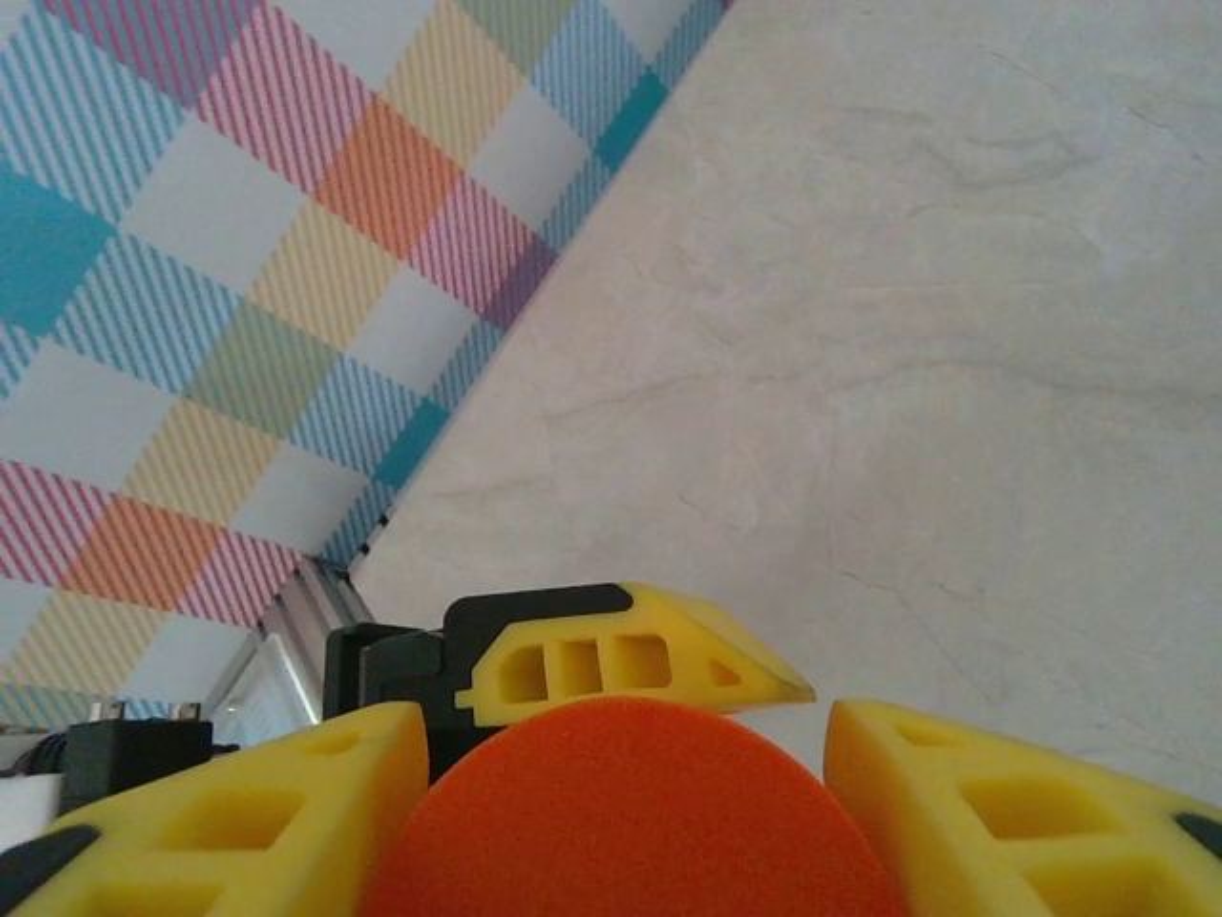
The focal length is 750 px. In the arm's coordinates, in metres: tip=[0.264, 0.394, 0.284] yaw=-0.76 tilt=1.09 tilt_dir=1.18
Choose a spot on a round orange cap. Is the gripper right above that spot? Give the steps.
Round orange cap: pixel (631, 812)
Spot straight below the gripper: (614, 744)
Gap right in the picture ≈ 0.013 m
Gap up in the picture ≈ -0.010 m
Picture right, in the arm's axes = (cos(yaw), sin(yaw)) = (cos(-0.76), sin(-0.76)) = (0.725, -0.689)
Picture up, in the arm's axes = (-sin(yaw), cos(yaw)) = (0.689, 0.725)
Move = gap right × picture right + gap up × picture up = 0.013 × (0.725, -0.689) + (-0.010) × (0.689, 0.725) = (0.003, -0.016) m
New position = tip + move = (0.264, 0.394) + (0.003, -0.016) = (0.267, 0.378) m
Distance to move = √(0.003² + (-0.016)²) = 0.016 m
Lined up (within 0.02 m)? 0.016 < 0.02, so yes
